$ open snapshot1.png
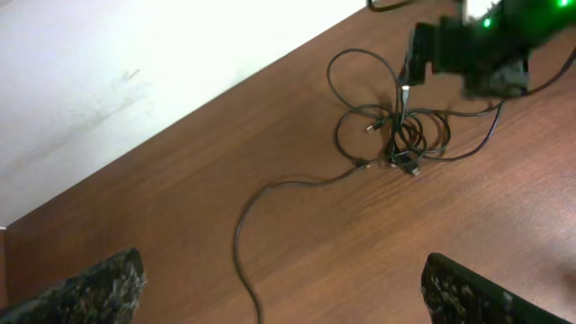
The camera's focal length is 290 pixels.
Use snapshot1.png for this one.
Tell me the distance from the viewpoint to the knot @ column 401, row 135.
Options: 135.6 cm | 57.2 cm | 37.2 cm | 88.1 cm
57.2 cm

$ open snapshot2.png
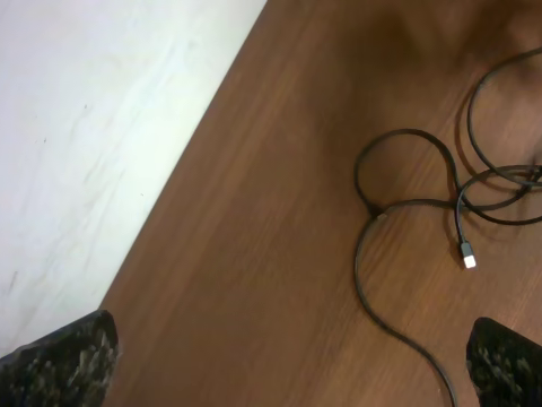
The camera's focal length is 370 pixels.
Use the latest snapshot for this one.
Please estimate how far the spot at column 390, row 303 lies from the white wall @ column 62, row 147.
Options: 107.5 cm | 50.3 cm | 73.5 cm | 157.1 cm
50.3 cm

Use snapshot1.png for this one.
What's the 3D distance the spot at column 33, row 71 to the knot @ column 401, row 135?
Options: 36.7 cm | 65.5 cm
65.5 cm

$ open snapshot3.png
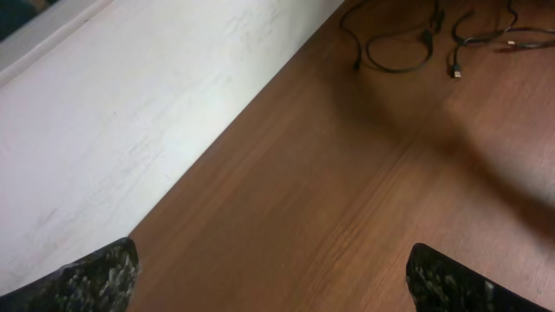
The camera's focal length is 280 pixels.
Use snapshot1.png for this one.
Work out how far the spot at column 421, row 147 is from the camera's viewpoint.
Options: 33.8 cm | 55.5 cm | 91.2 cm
55.5 cm

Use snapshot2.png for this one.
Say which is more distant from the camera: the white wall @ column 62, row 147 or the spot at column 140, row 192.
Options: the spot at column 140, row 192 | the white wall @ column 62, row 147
the spot at column 140, row 192

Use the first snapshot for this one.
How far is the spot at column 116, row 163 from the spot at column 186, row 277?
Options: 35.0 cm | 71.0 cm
35.0 cm

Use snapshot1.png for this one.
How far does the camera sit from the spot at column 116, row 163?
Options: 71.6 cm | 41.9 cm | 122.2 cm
71.6 cm

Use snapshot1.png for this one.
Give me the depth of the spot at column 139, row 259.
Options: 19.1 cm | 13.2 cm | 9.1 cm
9.1 cm

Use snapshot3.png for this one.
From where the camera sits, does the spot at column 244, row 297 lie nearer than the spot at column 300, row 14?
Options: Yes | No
Yes

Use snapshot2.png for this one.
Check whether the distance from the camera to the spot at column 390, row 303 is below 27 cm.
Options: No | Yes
No

